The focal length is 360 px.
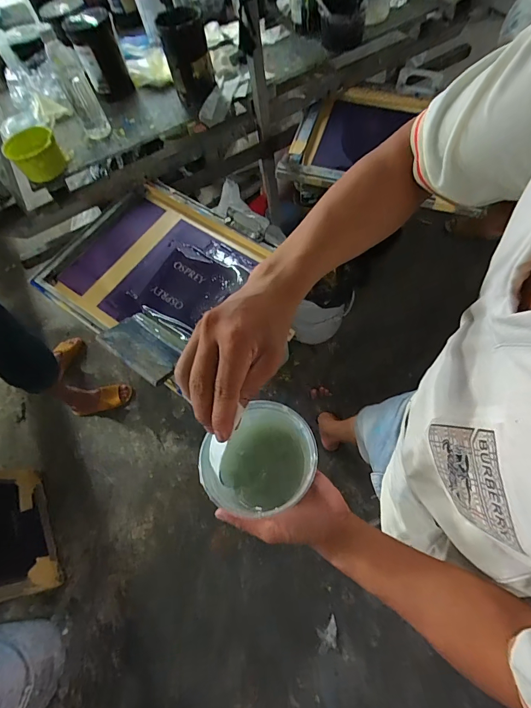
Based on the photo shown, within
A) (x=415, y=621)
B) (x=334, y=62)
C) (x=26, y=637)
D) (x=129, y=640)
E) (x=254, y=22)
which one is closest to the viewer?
(x=415, y=621)

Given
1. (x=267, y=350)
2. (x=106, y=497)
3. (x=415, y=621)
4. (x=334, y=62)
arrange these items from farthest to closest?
(x=106, y=497)
(x=334, y=62)
(x=415, y=621)
(x=267, y=350)

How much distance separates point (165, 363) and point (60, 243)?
0.48m

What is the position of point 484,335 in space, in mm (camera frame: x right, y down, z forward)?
(174, -14, 283)

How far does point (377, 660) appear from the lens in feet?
3.45

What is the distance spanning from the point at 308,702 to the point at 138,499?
809mm

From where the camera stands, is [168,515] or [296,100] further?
[168,515]

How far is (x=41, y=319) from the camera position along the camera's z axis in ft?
6.02

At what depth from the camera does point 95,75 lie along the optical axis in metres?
0.92

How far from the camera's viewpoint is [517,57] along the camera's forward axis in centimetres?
25.3

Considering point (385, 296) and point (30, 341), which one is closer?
point (30, 341)

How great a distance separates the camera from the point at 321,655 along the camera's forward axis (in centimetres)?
106.9

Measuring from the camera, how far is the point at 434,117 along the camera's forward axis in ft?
1.03

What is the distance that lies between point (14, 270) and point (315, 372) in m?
1.71

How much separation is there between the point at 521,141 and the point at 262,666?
1.37 m

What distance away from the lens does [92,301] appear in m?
0.85

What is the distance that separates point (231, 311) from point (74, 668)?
1433mm

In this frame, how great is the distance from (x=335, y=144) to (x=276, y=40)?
34.1cm

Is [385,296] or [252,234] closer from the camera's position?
[252,234]

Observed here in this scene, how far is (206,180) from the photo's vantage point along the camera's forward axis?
3.490 feet

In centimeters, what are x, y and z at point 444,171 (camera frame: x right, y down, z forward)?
(15.9, -16.1, 31.9)

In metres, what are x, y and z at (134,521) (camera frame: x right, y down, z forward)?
(-0.460, 0.590, 1.282)

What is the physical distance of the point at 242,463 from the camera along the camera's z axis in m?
0.41
